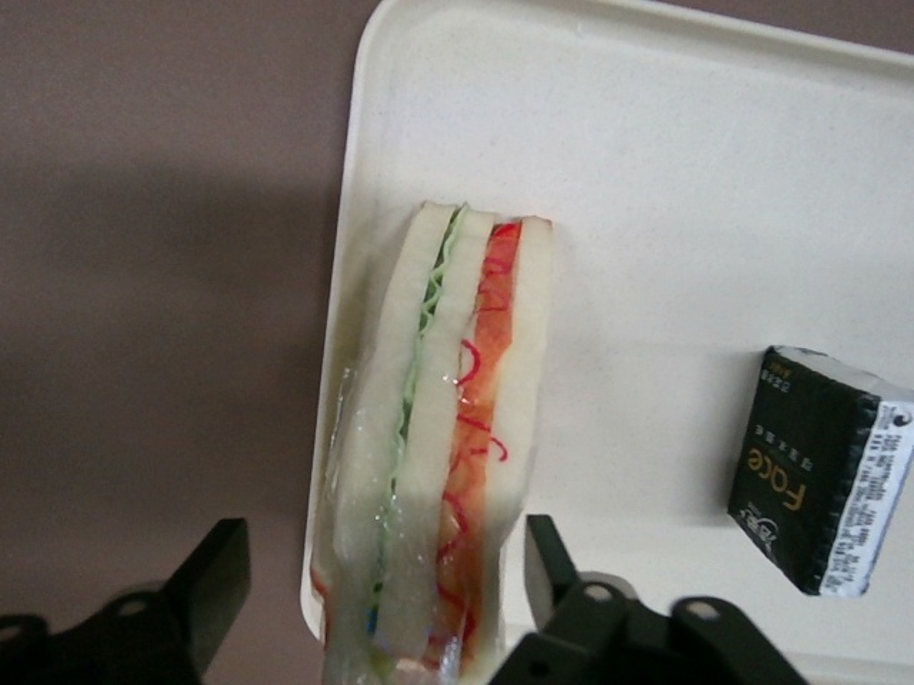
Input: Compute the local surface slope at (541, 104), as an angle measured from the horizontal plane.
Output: 0 deg
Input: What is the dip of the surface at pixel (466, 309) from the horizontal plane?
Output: 49 deg
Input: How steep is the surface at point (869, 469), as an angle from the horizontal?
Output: 1 deg
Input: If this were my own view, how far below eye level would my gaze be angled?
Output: 75 deg
